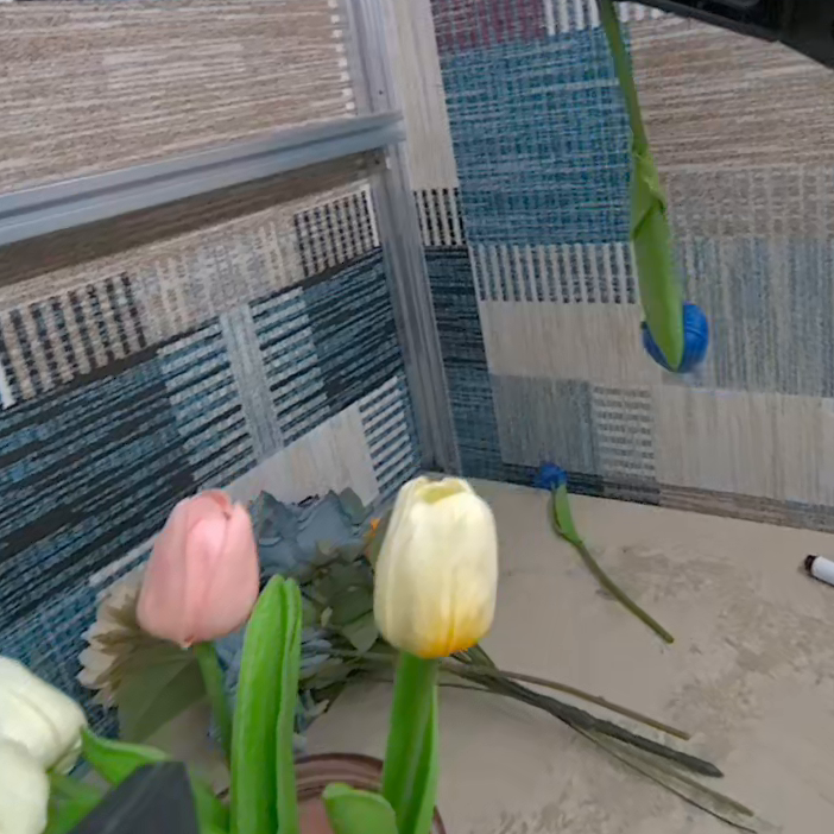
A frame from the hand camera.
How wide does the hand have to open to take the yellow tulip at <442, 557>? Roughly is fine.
0.03 m
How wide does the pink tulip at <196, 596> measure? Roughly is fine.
0.03 m
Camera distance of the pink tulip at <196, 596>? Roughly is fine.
0.24 m
